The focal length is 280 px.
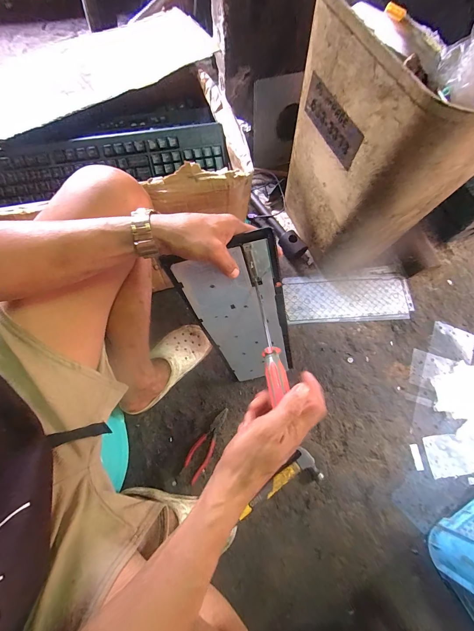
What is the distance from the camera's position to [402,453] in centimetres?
66.5

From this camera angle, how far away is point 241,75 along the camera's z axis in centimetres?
70.4

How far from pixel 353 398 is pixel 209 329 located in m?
0.45

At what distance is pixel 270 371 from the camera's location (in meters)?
0.33

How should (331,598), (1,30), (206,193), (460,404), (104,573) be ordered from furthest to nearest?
(1,30)
(460,404)
(331,598)
(206,193)
(104,573)

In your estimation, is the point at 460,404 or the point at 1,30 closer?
the point at 460,404

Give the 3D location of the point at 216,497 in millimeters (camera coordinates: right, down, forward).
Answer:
(-19, 165, 252)

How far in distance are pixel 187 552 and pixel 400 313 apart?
29.76 inches

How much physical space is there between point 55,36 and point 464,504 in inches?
82.03

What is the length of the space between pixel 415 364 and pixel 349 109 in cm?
61.4

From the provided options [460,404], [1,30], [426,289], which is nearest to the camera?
[460,404]

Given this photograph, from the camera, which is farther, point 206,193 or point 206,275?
point 206,193

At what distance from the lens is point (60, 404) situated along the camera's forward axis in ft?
1.29

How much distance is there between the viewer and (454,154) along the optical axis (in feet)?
1.28

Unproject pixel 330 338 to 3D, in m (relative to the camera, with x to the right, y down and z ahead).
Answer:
(0.251, 0.061, 0.753)

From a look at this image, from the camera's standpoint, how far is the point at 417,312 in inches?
30.24

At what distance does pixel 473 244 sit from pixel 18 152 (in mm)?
1151

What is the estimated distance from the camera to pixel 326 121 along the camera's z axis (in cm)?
52.0

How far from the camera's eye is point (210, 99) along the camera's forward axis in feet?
1.87

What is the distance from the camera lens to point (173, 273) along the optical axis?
14.75 inches

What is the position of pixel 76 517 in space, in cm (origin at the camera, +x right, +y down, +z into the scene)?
(-20.6, 26.0, 35.9)

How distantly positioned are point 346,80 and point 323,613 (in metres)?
0.97
